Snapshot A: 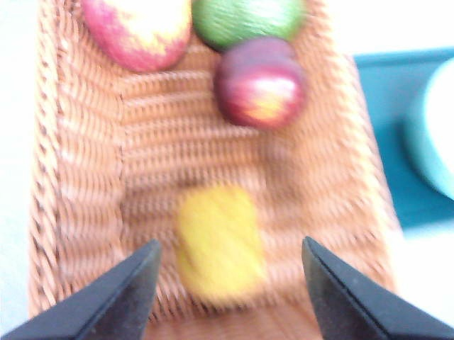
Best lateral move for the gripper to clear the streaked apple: right.
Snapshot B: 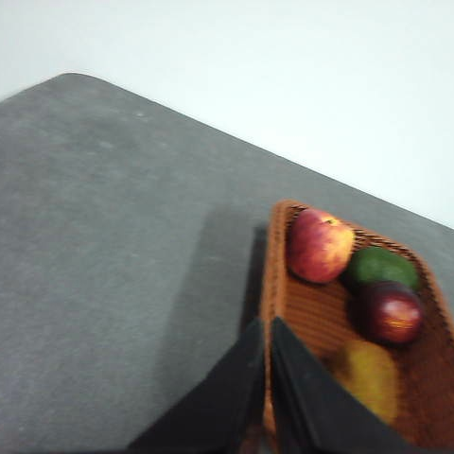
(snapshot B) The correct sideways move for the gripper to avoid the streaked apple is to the left.
